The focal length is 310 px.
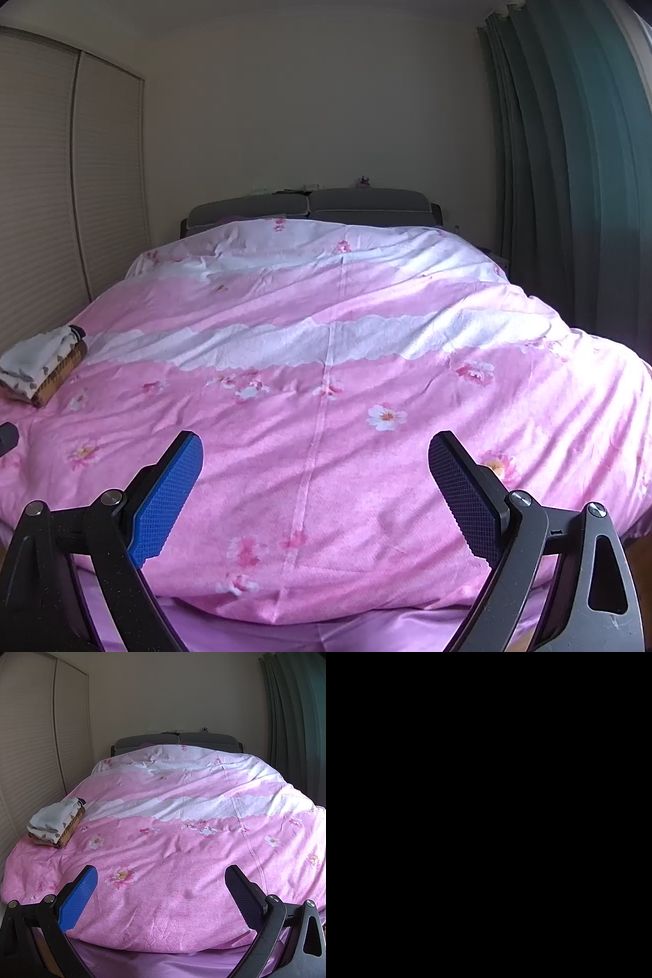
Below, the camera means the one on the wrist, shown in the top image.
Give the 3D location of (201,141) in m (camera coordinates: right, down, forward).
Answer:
(-0.989, -1.520, 2.035)

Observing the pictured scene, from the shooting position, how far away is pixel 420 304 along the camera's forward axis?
0.69 meters

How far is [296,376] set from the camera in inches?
21.52

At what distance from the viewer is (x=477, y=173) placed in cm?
213.0

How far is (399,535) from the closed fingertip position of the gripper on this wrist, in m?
0.24

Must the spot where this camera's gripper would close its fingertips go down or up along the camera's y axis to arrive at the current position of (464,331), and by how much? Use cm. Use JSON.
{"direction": "up", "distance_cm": 3.5}

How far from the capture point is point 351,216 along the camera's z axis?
2.03 metres

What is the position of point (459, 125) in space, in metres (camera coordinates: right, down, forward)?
(1.109, -1.668, 1.971)

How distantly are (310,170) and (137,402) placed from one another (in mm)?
2175

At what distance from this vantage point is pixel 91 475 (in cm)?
31.0

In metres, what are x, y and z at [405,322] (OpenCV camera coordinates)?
(0.166, -0.009, 0.631)

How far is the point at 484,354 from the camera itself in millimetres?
523

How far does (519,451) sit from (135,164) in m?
2.83

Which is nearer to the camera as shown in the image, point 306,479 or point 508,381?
point 306,479

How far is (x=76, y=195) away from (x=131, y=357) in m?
1.57

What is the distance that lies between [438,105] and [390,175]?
0.80m

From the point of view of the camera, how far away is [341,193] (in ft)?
6.87

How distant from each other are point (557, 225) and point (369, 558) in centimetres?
208.1

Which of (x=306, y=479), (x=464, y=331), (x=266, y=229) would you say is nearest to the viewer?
(x=306, y=479)

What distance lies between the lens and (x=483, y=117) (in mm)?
1915

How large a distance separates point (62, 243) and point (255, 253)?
1337 millimetres

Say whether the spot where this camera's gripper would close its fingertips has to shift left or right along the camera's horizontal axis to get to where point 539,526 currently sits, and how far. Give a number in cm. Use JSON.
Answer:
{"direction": "right", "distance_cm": 5.9}

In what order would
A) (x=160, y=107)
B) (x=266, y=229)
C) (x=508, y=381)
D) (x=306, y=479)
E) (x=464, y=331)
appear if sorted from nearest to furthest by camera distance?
(x=306, y=479)
(x=508, y=381)
(x=464, y=331)
(x=266, y=229)
(x=160, y=107)

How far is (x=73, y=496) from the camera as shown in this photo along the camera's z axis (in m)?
0.28

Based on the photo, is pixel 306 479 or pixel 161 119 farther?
pixel 161 119

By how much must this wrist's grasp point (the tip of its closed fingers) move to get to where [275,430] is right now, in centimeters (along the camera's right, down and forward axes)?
(-7.0, 10.8, 29.9)

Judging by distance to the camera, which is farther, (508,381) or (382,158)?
(382,158)
